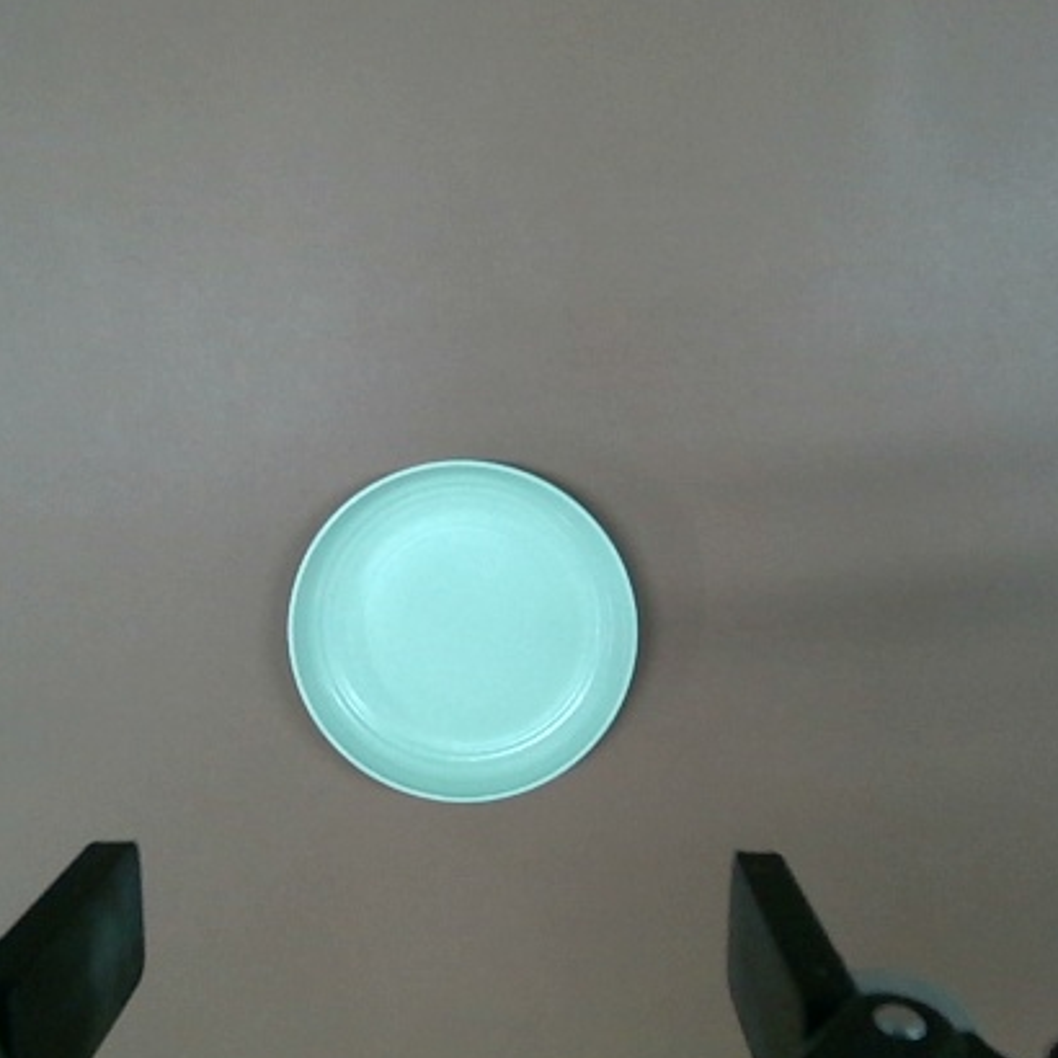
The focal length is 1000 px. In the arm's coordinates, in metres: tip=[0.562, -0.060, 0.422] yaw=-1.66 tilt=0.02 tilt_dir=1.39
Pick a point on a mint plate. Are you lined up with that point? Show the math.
Mint plate: at (460, 633)
Spot straight below the gripper: (496, 568)
Gap right in the picture: about -0.022 m
Gap up in the picture: about -0.038 m
Picture right, in the arm's axes = (cos(yaw), sin(yaw)) = (cos(-1.66), sin(-1.66)) = (-0.089, -0.996)
Picture up, in the arm's axes = (-sin(yaw), cos(yaw)) = (0.996, -0.089)
Move = gap right * picture right + gap up * picture up = -0.022 * (-0.089, -0.996) + (-0.038) * (0.996, -0.089) = (-0.036, 0.025) m
New position = tip + move = (0.562, -0.060) + (-0.036, 0.025) = (0.526, -0.035) m
Length of the move = sqrt((-0.036)^2 + 0.025^2) = 0.044 m
Lined up (within 0.02 m)? 0.044 >= 0.02, so no
